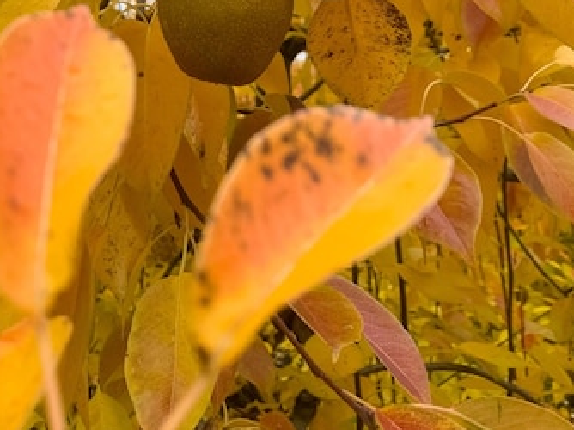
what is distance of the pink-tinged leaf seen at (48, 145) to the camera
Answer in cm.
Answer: 41.3
